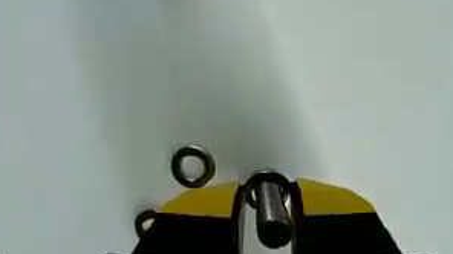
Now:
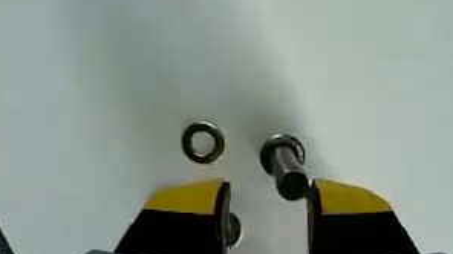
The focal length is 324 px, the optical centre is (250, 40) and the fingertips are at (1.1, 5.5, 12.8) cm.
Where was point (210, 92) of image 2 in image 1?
[207, 115]
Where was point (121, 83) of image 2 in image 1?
[115, 97]
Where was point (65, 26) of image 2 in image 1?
[63, 31]
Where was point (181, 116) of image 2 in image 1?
[172, 139]
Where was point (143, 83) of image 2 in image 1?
[137, 100]
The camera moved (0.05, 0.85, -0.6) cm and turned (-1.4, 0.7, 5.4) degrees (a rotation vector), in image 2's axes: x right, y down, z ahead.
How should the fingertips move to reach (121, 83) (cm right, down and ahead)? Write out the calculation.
Same point in image 1: (115, 97)
Lens distortion: too large to triangulate
Depth by eye ≈ 15.0 cm
Right of the camera ≈ -6.4 cm
Down from the camera ≈ 2.1 cm
From the fingertips = (right, down, depth) - fingertips = (-6.4, 2.1, 15.0) - (1.1, 5.5, 12.8) = (-7.5, -3.4, 2.2) cm
If I closed now, would that point be between the fingertips? no
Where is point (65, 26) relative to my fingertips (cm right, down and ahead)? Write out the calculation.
Same point in image 1: (63, 31)
Lens distortion: too large to triangulate
Depth by eye ≈ 15.7 cm
Right of the camera ≈ -10.2 cm
Down from the camera ≈ -0.8 cm
From the fingertips = (right, down, depth) - fingertips = (-10.2, -0.8, 15.7) - (1.1, 5.5, 12.8) = (-11.3, -6.3, 2.9) cm
If I closed now, would that point be between the fingertips? no
